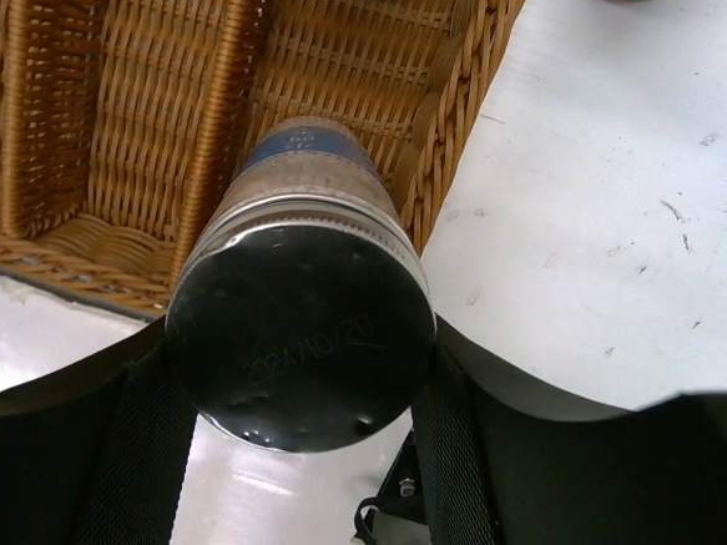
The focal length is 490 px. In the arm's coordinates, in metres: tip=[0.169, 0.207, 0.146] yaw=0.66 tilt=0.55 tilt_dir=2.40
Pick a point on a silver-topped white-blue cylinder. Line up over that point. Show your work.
Silver-topped white-blue cylinder: pixel (301, 321)
Where the gripper would land: (307, 307)
Error right in the image ~ 0.005 m
Error up in the image ~ 0.018 m (measured parallel to the ground, though from here the point appears below the landing spot)
Image right, in the arm's axes = (cos(yaw), sin(yaw)) = (cos(0.66), sin(0.66)) = (0.790, 0.613)
Image up, in the arm's axes = (-sin(yaw), cos(yaw)) = (-0.613, 0.790)
Move = error right * image right + error up * image up = 0.005 * (0.790, 0.613) + 0.018 * (-0.613, 0.790) = (-0.007, 0.017) m
New position = tip + move = (0.169, 0.207) + (-0.007, 0.017) = (0.162, 0.224) m
Length of the move = sqrt((-0.007)**2 + 0.017**2) = 0.018 m
Lined up before moving (within 0.02 m)? 0.018 < 0.02, so yes
